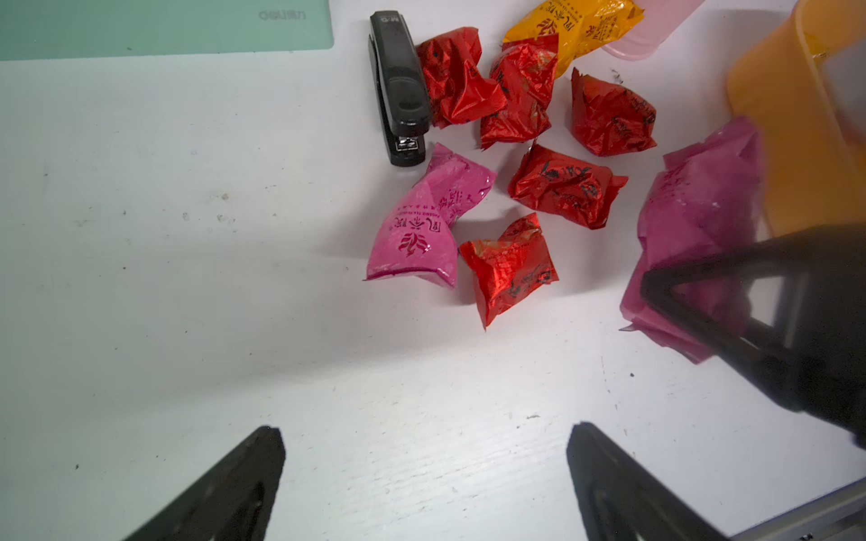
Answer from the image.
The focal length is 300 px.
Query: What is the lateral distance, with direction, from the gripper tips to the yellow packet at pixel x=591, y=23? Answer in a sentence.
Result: Relative to the jaws, the side-to-side position of the yellow packet at pixel x=591, y=23 is 13.4 centimetres to the right.
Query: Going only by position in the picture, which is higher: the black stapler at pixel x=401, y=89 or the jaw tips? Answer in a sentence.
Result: The black stapler at pixel x=401, y=89 is higher in the picture.
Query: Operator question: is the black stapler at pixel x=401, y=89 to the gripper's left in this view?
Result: yep
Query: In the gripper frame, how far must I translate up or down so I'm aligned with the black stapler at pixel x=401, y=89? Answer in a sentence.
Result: Seen from the wrist camera, the black stapler at pixel x=401, y=89 sits off the gripper axis vertically, at 9.6 centimetres up.
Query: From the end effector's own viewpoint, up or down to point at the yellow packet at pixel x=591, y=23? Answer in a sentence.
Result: In the camera picture, the jaws need to travel toward the yellow packet at pixel x=591, y=23 by going up.
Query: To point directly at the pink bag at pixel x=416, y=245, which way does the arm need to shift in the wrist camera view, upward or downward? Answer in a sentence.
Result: To aim directly at the pink bag at pixel x=416, y=245, the end effector must shift, in its own camera frame, up.
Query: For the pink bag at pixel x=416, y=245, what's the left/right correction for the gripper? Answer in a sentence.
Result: The left/right gap between the gripper fingers and the pink bag at pixel x=416, y=245 measures 0.7 centimetres to the left.
